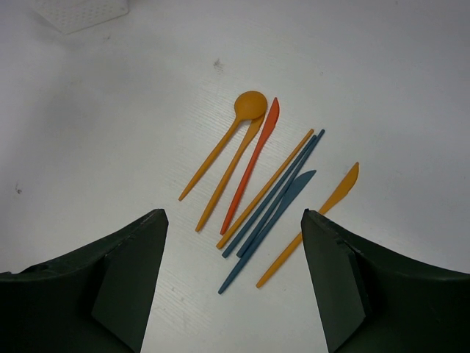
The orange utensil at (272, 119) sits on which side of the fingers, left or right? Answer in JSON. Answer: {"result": "right"}
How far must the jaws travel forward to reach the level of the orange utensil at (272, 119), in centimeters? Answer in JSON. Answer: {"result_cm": 21.5}
